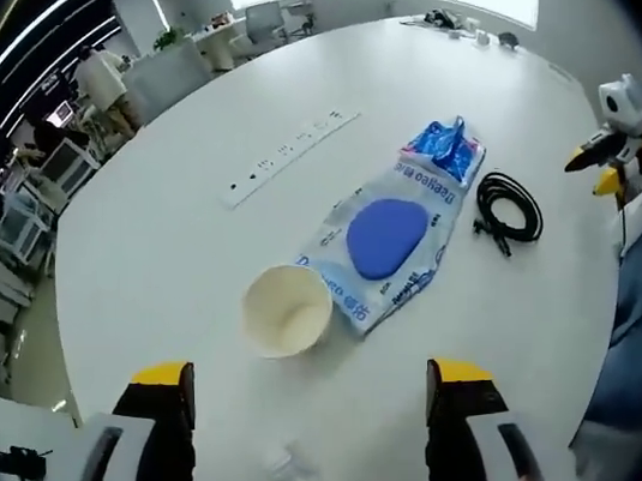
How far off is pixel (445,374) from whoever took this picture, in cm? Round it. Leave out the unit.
8

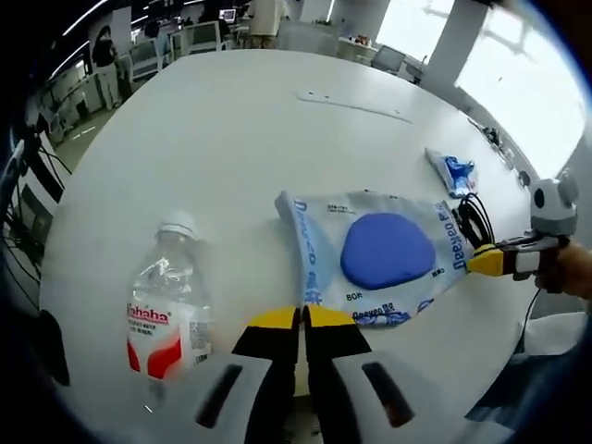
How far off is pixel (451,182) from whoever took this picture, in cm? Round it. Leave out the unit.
25

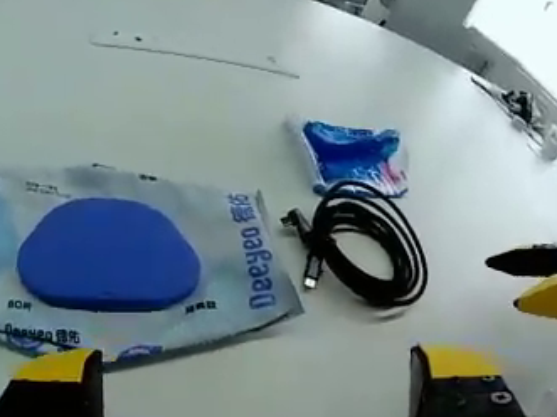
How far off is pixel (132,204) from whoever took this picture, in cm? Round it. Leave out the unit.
22

